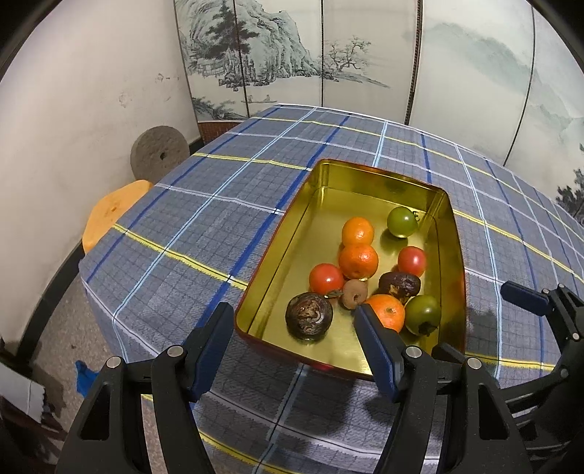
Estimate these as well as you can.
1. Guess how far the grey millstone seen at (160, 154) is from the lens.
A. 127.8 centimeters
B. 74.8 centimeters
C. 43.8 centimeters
A
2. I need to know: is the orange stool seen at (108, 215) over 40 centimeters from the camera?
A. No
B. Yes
B
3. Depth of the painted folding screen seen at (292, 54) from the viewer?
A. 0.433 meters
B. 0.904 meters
B
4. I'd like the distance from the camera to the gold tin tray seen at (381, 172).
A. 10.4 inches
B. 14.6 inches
A
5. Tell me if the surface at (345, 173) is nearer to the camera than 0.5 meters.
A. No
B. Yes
B
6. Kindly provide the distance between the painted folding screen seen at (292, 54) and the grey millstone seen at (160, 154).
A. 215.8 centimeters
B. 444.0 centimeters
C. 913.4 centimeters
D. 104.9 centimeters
D
